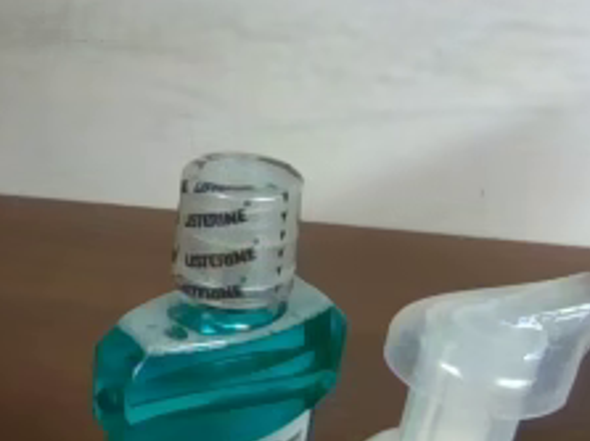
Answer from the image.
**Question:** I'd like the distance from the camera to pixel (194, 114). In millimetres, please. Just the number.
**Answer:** 610

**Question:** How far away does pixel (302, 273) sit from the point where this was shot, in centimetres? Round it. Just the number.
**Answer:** 57

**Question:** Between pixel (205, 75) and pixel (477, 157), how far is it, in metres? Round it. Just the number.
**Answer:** 0.19

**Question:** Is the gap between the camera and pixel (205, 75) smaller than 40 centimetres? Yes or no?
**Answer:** No.

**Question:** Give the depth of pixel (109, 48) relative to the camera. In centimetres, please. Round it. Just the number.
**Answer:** 59

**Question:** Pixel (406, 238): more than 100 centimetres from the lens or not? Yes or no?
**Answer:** No.

